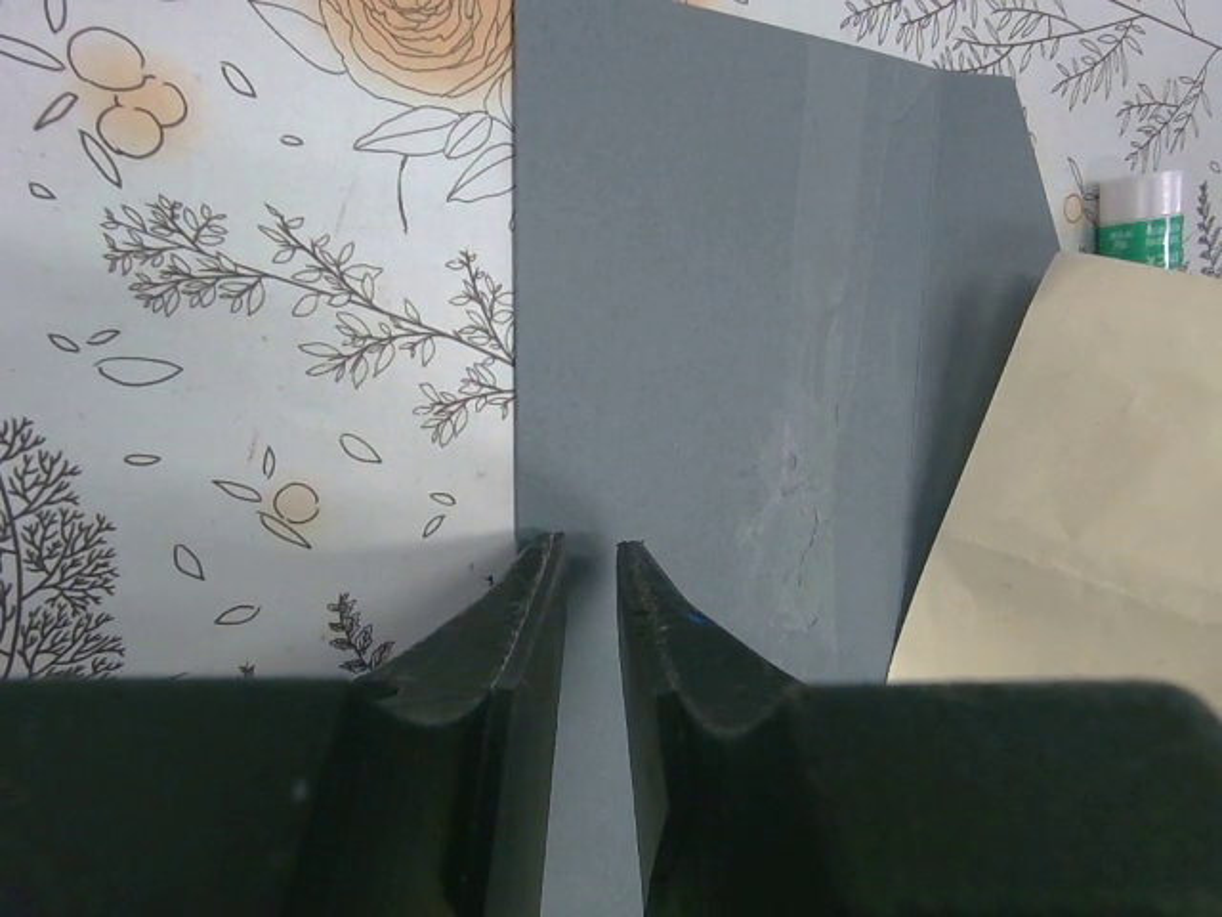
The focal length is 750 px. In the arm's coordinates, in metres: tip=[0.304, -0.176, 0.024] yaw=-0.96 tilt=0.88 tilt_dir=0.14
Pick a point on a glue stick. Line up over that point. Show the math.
Glue stick: at (1142, 205)
Where the gripper would land: (575, 549)
Offset right in the picture ≈ 0.161 m
Offset up in the picture ≈ 0.083 m
Picture right, in the arm's axes = (cos(yaw), sin(yaw)) = (cos(-0.96), sin(-0.96)) = (0.574, -0.819)
Picture up, in the arm's axes = (-sin(yaw), cos(yaw)) = (0.819, 0.574)
Move = offset right × picture right + offset up × picture up = 0.161 × (0.574, -0.819) + 0.083 × (0.819, 0.574) = (0.160, -0.084) m
Target = tip + move = (0.304, -0.176) + (0.160, -0.084) = (0.464, -0.260) m
Distance to move = √(0.160² + (-0.084)²) = 0.181 m
Lined up before the move (within 0.02 m)? 0.181 ≥ 0.02, so no
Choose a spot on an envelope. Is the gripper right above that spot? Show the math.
Envelope: at (1075, 564)
Where the gripper would land: (575, 549)
Offset right in the picture ≈ 0.114 m
Offset up in the picture ≈ -0.008 m
Picture right, in the arm's axes = (cos(yaw), sin(yaw)) = (cos(-0.96), sin(-0.96)) = (0.574, -0.819)
Picture up, in the arm's axes = (-sin(yaw), cos(yaw)) = (0.819, 0.574)
Move = offset right × picture right + offset up × picture up = 0.114 × (0.574, -0.819) + (-0.008) × (0.819, 0.574) = (0.059, -0.098) m
Target = tip + move = (0.304, -0.176) + (0.059, -0.098) = (0.363, -0.274) m
Distance to move = √(0.059² + (-0.098)²) = 0.114 m
Lined up (within 0.02 m)? 0.114 ≥ 0.02, so no
